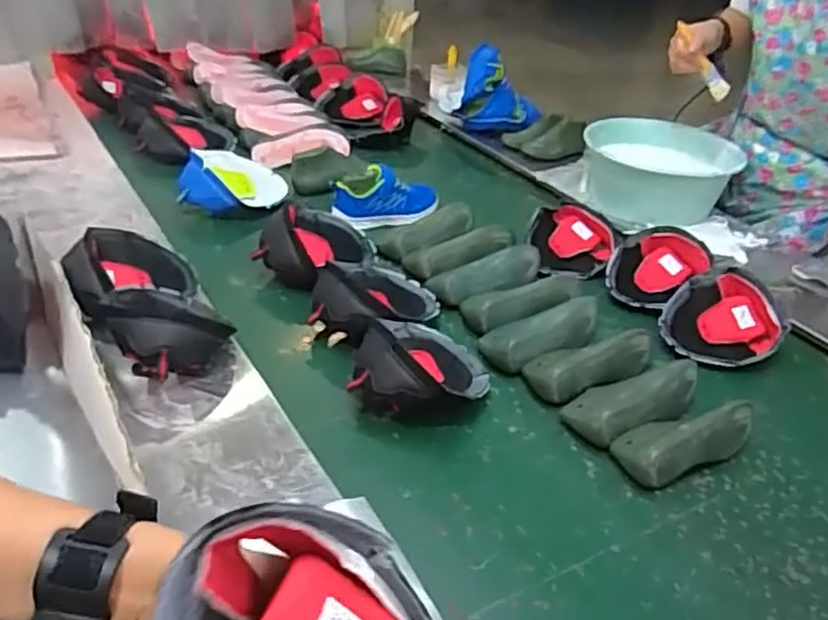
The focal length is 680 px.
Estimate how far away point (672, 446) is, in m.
0.792
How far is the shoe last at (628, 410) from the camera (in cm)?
86.4
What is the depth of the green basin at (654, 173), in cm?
141.8
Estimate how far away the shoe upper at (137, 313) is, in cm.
87.2
